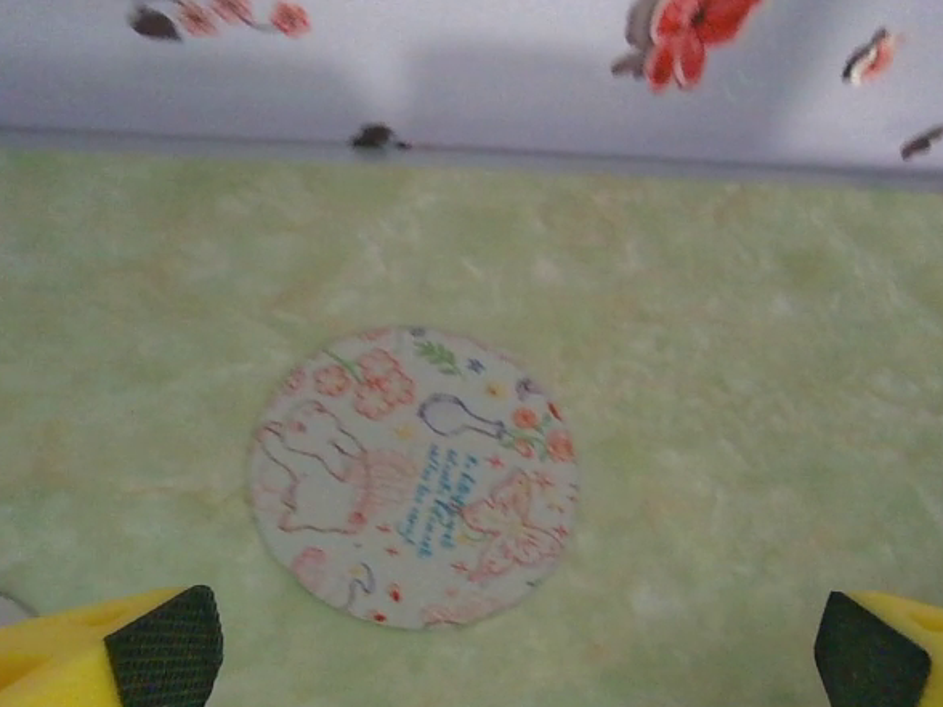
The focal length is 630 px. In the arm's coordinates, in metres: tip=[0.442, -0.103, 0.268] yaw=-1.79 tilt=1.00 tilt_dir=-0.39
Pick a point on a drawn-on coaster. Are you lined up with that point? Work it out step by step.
Drawn-on coaster: at (414, 468)
Where the gripper would land if lowered straight down: (393, 661)
Gap right in the image: about 0.002 m
Gap up in the image: about 0.100 m
Image right, in the arm's axes = (cos(yaw), sin(yaw)) = (cos(-1.79), sin(-1.79)) = (-0.217, -0.976)
Image up, in the arm's axes = (-sin(yaw), cos(yaw)) = (0.976, -0.217)
Move = gap right * image right + gap up * image up = 0.002 * (-0.217, -0.976) + 0.100 * (0.976, -0.217) = (0.097, -0.024) m
New position = tip + move = (0.442, -0.103) + (0.097, -0.024) = (0.539, -0.127) m
Length of the move = sqrt(0.097^2 + (-0.024)^2) = 0.100 m
Lined up (within 0.02 m)? 0.100 >= 0.02, so no
